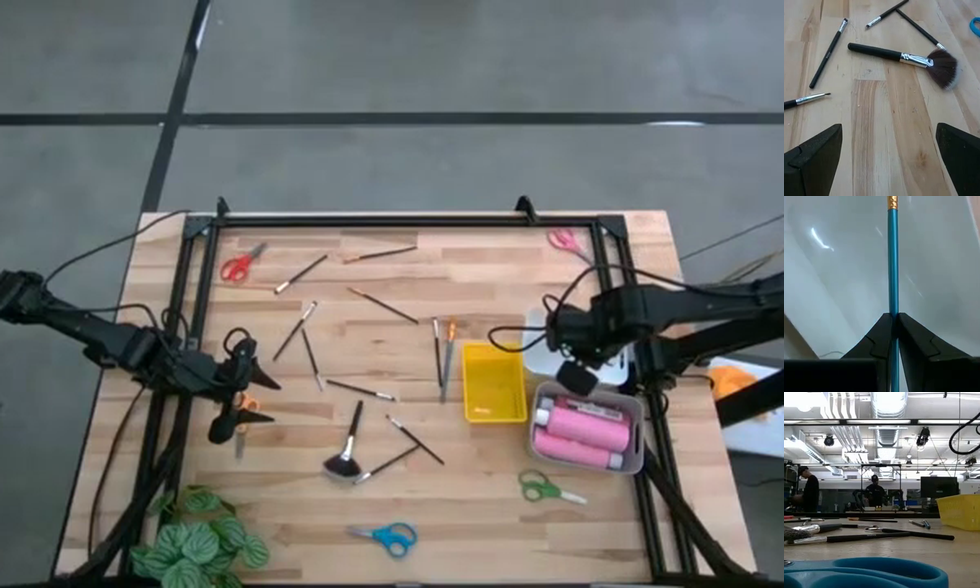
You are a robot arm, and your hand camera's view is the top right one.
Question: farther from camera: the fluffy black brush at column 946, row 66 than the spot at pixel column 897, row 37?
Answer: Nope.

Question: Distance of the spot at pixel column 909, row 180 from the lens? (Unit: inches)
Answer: 6.0 in.

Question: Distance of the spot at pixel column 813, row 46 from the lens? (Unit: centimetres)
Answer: 22.6 cm.

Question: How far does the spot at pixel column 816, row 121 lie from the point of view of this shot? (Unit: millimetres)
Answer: 169 mm.

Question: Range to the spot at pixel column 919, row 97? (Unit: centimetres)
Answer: 20.9 cm.

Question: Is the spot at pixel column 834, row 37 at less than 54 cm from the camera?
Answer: Yep.

